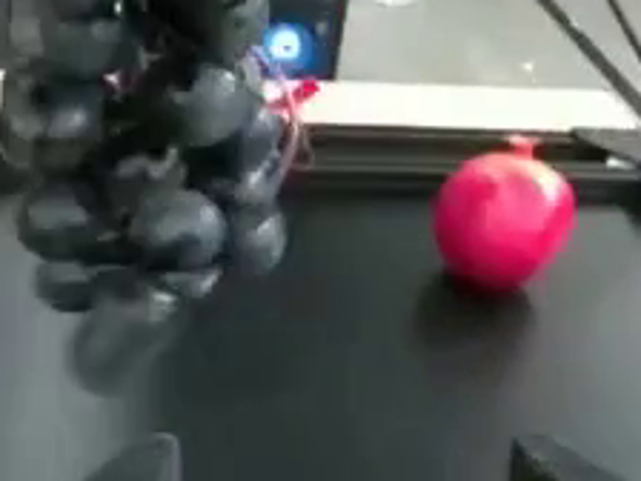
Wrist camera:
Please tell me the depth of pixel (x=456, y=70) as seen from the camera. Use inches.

115.1 in

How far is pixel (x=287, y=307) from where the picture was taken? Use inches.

21.3 in

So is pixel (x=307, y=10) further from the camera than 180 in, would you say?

no

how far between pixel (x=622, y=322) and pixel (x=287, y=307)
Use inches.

7.9 in

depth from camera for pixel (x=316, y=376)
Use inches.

19.4 in

